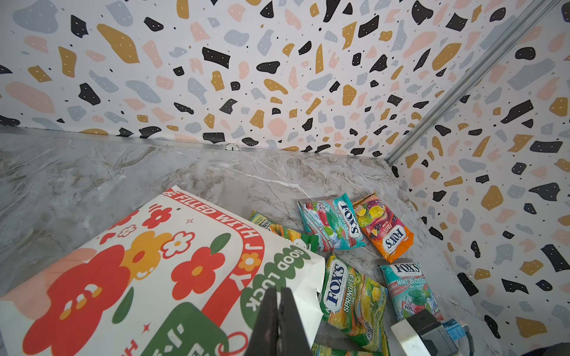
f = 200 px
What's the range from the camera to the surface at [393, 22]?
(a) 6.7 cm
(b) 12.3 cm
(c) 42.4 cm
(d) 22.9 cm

c

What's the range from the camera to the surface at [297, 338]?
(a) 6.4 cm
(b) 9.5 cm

a

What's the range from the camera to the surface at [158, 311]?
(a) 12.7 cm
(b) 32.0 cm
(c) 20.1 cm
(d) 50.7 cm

a

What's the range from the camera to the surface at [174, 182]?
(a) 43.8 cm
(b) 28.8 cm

a

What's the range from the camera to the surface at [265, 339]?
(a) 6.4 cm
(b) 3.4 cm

a

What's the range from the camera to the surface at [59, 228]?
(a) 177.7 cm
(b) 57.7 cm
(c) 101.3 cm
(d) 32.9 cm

d

